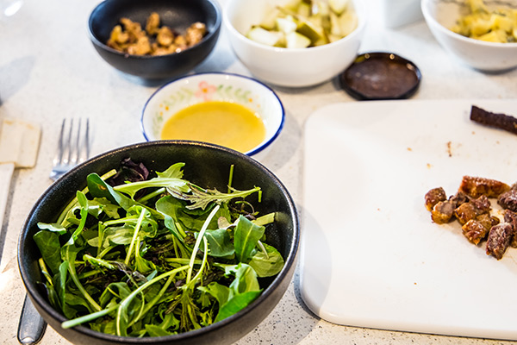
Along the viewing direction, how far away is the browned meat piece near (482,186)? I'd say 22.1 inches.
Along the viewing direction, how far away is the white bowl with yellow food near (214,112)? I'd say 25.1 inches.
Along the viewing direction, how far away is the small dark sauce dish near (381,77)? I'd say 26.7 inches.
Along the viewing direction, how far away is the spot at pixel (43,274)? I'd say 18.7 inches.
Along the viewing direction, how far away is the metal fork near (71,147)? I'd say 24.5 inches.
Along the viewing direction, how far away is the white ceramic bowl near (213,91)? I'd say 25.4 inches.
